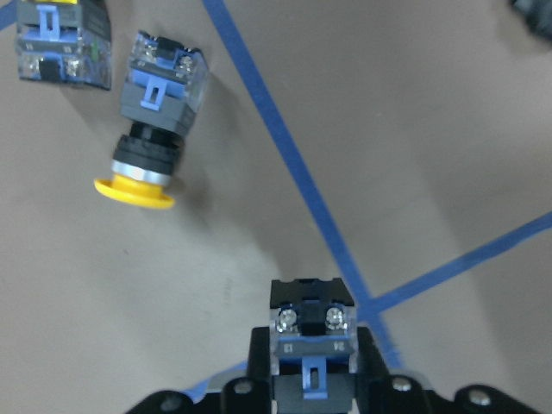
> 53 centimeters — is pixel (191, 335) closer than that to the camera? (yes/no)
yes
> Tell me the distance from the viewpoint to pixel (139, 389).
I'd say 24.8 centimeters.
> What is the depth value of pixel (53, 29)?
Roughly 17.7 centimeters from the viewpoint.
